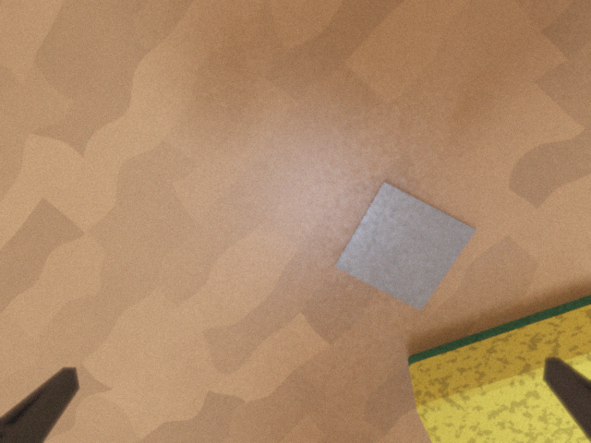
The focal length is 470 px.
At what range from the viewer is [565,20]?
0.606 feet

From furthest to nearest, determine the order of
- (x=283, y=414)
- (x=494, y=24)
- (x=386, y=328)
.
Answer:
(x=283, y=414), (x=386, y=328), (x=494, y=24)

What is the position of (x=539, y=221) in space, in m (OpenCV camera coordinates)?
(0.108, 0.000, 0.210)

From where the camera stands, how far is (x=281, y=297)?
237 mm

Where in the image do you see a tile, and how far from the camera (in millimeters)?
(404,245), 218 millimeters

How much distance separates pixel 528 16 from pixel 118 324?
240mm

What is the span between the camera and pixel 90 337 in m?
0.258

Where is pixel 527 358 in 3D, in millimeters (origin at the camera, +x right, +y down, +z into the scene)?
(97, 57, 198)

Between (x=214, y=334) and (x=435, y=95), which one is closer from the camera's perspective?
(x=435, y=95)

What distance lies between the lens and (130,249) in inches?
9.39

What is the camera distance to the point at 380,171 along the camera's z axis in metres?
0.211

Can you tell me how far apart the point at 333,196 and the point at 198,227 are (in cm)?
6.8

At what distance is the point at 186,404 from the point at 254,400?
3.9cm

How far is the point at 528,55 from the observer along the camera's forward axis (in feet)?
0.623

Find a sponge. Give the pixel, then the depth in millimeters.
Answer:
(503, 380), 193 millimeters

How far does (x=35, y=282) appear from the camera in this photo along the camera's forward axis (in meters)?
0.251

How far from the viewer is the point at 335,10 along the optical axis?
0.193 meters

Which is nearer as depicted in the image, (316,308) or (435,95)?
(435,95)

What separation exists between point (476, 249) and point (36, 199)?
0.214 metres
